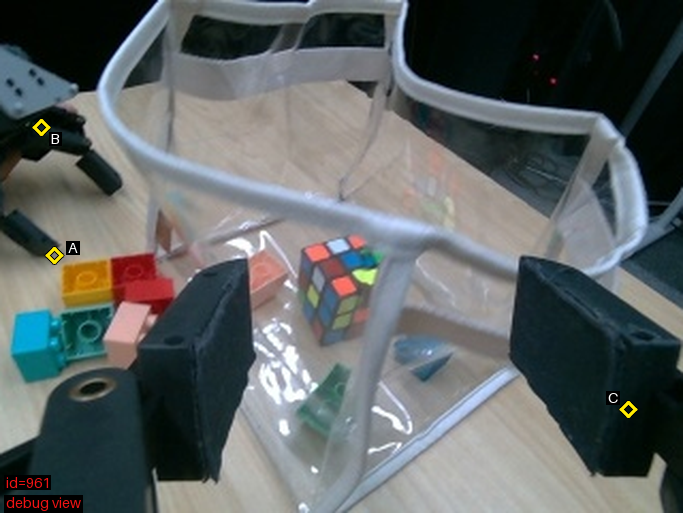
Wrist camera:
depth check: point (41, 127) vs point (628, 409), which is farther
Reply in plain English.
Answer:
That's point (41, 127).
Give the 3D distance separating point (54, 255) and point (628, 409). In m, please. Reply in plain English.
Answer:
They're about 0.407 m apart.
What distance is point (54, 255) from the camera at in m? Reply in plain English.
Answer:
Its depth is about 0.370 m.
